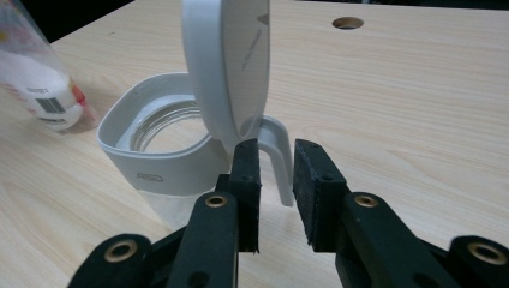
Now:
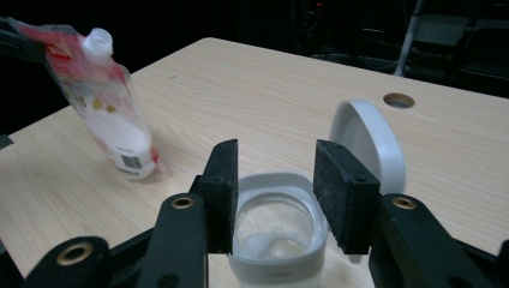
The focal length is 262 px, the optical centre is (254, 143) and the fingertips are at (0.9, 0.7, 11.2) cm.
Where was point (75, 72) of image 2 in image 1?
out of view
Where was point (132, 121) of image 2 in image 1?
[41, 60]
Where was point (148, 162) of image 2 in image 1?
[72, 105]
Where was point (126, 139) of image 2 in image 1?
[38, 79]
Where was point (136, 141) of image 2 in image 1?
[50, 80]
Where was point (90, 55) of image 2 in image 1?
out of view
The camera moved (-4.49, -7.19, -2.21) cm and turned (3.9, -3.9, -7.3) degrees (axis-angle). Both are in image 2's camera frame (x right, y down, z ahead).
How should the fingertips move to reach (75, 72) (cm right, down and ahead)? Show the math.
Match in image 1: out of view, so can't triangulate
Estimated depth ≈ 27.4 cm
Right of the camera ≈ -19.0 cm
Down from the camera ≈ -7.5 cm
Offset = (right, down, depth) − fingertips = (-19.0, -7.5, 27.4) − (0.9, 0.7, 11.2) = (-19.9, -8.2, 16.2) cm
Would the fingertips close on that exact spot? no
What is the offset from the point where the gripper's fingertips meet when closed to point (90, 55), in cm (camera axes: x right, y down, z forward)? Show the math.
Match in image 1: out of view, so can't triangulate
Estimated depth ≈ 23.2 cm
Right of the camera = (x − centre x) × depth ÷ focal length = (90 − 254) × 23.2 ÷ 262 = -14.5 cm
Down from the camera = (y − centre y) × depth ÷ focal length = (55 − 143) × 23.2 ÷ 262 = -7.8 cm
Offset = (right, down, depth) − fingertips = (-14.5, -7.8, 23.2) − (0.9, 0.7, 11.2) = (-15.4, -8.5, 12.0) cm
Would the fingertips close on that exact spot? no
